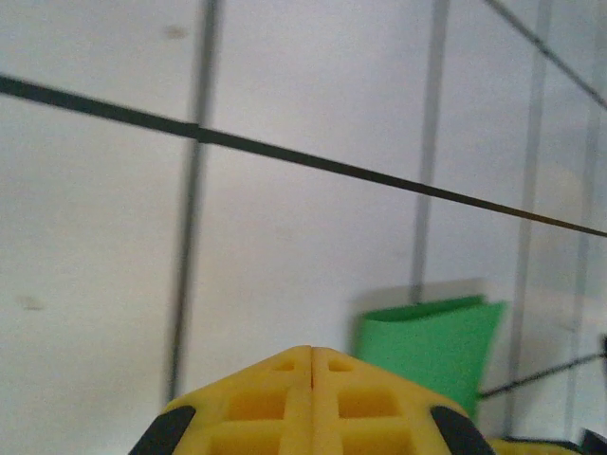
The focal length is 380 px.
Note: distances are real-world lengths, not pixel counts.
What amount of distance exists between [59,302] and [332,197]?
0.083m

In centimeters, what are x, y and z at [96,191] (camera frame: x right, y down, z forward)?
(-4.7, -0.9, 8.5)

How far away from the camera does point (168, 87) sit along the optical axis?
0.308 ft

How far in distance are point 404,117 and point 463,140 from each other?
0.143ft

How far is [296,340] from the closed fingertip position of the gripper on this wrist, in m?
0.028

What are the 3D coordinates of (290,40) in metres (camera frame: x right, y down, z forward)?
(-0.003, -0.058, 0.115)

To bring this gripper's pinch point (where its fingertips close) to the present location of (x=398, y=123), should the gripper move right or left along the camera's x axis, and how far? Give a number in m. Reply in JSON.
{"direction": "right", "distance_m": 0.037}

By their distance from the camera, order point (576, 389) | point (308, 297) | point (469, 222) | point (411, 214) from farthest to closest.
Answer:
1. point (576, 389)
2. point (469, 222)
3. point (411, 214)
4. point (308, 297)

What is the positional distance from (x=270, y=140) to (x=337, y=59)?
0.132 feet

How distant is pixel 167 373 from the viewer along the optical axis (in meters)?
0.097

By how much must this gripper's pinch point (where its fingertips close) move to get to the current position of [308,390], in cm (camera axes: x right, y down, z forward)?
(0.0, -0.4, -2.4)

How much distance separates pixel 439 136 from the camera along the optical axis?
0.163 m

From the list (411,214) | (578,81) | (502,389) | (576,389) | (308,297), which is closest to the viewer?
(308,297)

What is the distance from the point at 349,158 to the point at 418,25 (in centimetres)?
6.9

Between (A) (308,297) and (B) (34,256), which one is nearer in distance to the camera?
(B) (34,256)

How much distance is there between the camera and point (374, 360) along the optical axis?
0.466 ft

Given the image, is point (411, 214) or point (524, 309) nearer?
point (411, 214)

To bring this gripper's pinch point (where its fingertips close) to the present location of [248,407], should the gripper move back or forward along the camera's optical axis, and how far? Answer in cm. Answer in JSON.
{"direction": "back", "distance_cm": 2.2}

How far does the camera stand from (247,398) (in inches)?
2.81

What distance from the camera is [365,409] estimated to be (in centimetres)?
7.2

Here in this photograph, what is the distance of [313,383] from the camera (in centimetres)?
7.2

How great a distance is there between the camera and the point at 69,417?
0.084 meters

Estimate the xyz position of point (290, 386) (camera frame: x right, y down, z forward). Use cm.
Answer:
(-0.2, 3.0, 7.1)

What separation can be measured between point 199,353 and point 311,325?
0.039m

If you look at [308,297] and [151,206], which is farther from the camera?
[308,297]

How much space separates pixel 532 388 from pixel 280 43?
250mm

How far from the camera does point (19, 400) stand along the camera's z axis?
0.078 metres
